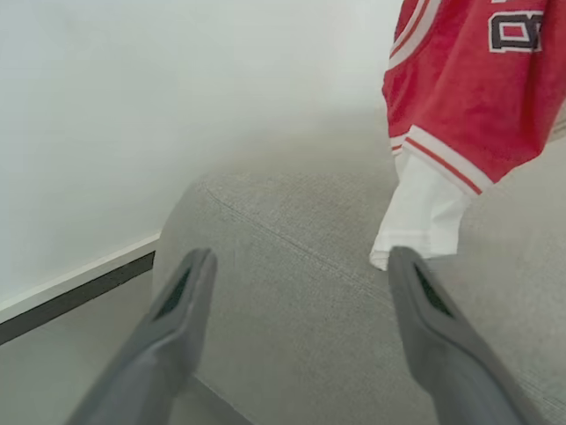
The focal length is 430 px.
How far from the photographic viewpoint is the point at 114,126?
24.45 inches

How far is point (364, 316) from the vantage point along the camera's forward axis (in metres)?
0.368

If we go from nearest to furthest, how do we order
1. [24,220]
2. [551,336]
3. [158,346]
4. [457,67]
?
[158,346], [457,67], [551,336], [24,220]

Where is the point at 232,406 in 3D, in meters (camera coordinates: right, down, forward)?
(-0.060, 0.231, 0.501)

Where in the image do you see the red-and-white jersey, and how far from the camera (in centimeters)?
(501, 58), 27.4 centimeters

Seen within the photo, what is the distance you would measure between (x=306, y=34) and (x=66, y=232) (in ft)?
1.979

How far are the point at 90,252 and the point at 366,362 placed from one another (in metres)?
0.505

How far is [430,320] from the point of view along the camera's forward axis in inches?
3.14

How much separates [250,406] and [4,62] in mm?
465

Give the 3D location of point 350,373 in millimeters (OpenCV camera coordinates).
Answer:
(60, 142, 371)

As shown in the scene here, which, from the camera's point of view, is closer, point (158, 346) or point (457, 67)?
point (158, 346)

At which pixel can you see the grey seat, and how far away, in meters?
(518, 349), 0.331 meters

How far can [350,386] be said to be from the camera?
37.3 centimetres

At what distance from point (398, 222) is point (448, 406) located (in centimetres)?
26.6

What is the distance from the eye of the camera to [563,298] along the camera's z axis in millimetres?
365

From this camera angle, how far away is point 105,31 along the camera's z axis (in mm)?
549

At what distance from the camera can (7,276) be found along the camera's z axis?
0.584 metres

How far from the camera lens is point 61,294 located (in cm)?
66.5
